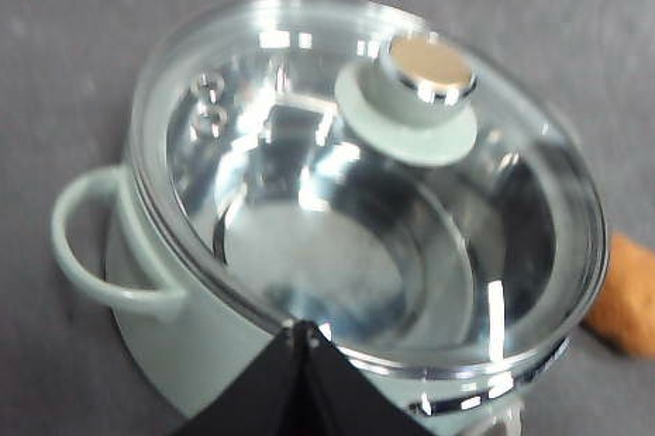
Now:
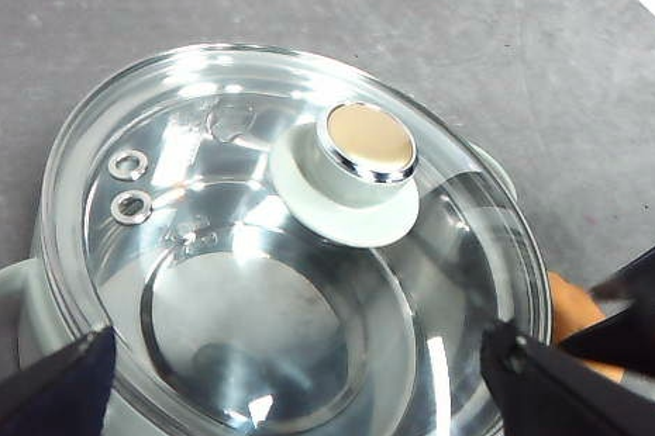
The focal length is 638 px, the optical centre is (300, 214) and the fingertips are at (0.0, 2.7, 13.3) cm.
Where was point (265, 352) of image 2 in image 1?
[328, 285]
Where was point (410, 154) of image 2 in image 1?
[469, 77]
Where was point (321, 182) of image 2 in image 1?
[384, 104]
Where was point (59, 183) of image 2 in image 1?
[147, 105]
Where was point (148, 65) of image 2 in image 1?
[228, 8]
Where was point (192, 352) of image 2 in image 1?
[261, 278]
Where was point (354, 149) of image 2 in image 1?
[415, 71]
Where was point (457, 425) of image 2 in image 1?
[508, 336]
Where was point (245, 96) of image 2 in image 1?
[315, 47]
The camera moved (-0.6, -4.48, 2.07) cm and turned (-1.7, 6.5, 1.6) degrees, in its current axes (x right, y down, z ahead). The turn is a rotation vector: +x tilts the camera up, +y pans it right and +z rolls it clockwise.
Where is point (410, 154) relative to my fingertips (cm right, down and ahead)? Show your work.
Same point in image 1: (469, 77)
Lens distortion: small
Without the rotation = (469, 77) rotated by (1.7, -6.5, -1.6) degrees = (390, 57)
Disparity in y = 57 - 154 = -97 px
Pixels from centre = 57 - 214 = -157 px
Depth = (focal length * move down - pixels from centre * move ahead) / disparity = (638 * (-4.48) - (-157) * 2.07) / (-97) = (-2858.24 - (-324.99)) / (-97) = -2533.25 / (-97) = 26.1 cm
Right of the camera = (x - centre x) * depth / focal length = (410 - 300) * 26.1 / 638 = 4.5 cm
Down from the camera = (y - centre y) * depth / focal length = (154 - 214) * 26.1 / 638 = -2.5 cm
Offset = (right, down, depth) - fingertips = (4.5, -2.5, 26.1) - (0.0, 2.7, 13.3) = (4.5, -5.2, 12.8) cm
If I closed now, would that point be between the fingertips? no
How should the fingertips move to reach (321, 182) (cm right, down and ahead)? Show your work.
Same point in image 1: (384, 104)
Lens distortion: small
Without the rotation = (384, 104) rotated by (1.7, -6.5, -1.6) degrees = (308, 84)
Disparity in y = 84 - 182 = -98 px
Pixels from centre = 84 - 214 = -130 px
Depth = (focal length * move down - pixels from centre * move ahead) / disparity = (638 * (-4.48) - (-130) * 2.07) / (-98) = (-2858.24 - (-269.1)) / (-98) = -2589.14 / (-98) = 26.4 cm
Right of the camera = (x - centre x) * depth / focal length = (321 - 300) * 26.4 / 638 = 0.9 cm
Down from the camera = (y - centre y) * depth / focal length = (182 - 214) * 26.4 / 638 = -1.3 cm
Offset = (right, down, depth) - fingertips = (0.9, -1.3, 26.4) - (0.0, 2.7, 13.3) = (0.9, -4.0, 13.1) cm
If I closed now, would that point be between the fingertips? no
